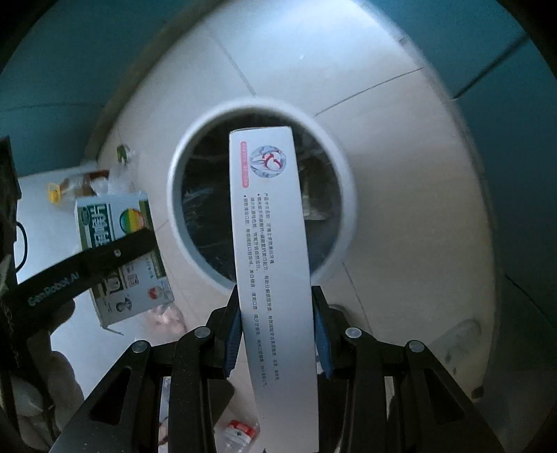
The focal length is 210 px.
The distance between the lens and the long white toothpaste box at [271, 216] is 10.8 cm.
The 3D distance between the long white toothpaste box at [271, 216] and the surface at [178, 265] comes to 59.0 cm.
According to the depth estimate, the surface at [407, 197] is 34.4 cm from the camera.
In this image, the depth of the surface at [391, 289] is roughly 40.2 cm.
